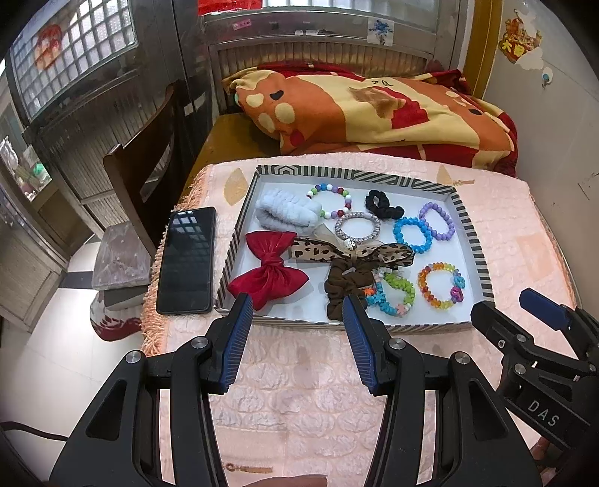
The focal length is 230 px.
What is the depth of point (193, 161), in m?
0.673
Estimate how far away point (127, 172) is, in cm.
28.2
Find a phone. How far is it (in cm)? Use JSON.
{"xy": [186, 269], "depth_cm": 26.6}
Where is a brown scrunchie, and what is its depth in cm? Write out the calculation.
Pixel: (340, 284)
Edge pixels: (324, 283), (364, 294)
Span in the image = √((364 - 324)² + (294 - 283)²) = 41 px
Actual span ≈ 4.5 cm
Depth = focal length × actual span / span in the image = 230 × 4.5 / 41 = 25.2 cm
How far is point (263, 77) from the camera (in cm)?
39.4
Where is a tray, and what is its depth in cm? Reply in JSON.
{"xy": [304, 308], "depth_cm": 24.5}
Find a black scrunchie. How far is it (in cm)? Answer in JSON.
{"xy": [379, 208], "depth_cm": 30.5}
